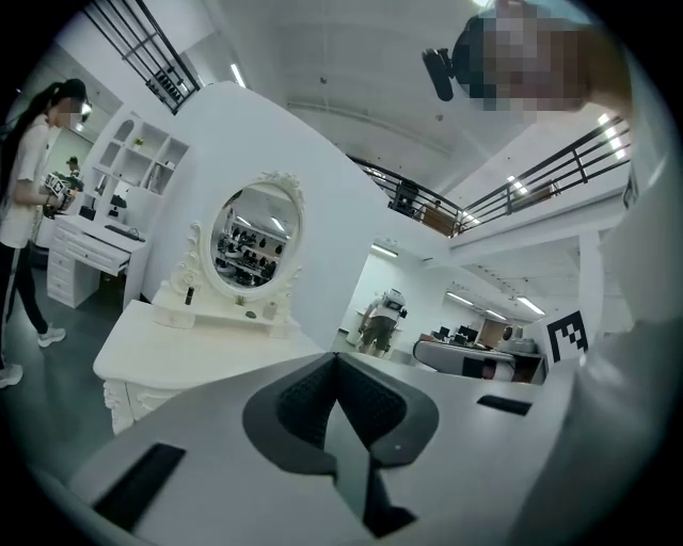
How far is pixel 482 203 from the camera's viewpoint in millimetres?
2535

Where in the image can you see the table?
[183, 353]

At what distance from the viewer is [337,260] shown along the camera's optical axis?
123.6 centimetres

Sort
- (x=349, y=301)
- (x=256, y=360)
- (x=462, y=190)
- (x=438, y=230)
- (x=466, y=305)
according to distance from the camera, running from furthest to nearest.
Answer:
(x=466, y=305), (x=462, y=190), (x=438, y=230), (x=349, y=301), (x=256, y=360)

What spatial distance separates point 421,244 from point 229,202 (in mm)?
3174

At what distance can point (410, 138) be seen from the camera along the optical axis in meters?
3.592

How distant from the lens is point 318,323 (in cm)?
121.0

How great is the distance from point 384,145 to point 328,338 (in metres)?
5.613

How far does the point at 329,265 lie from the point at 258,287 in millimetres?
555

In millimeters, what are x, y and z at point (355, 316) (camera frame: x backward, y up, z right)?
(-3691, -1013, 401)

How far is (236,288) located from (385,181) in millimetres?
3512

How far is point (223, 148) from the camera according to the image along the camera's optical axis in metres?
0.920

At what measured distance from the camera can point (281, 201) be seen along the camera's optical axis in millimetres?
805

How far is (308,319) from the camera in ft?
3.901

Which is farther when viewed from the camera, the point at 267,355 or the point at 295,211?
the point at 295,211

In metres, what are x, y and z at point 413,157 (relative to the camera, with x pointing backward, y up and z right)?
(-4.032, 3.524, 2.269)

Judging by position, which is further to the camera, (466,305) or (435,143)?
(466,305)

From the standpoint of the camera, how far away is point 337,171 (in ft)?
4.216
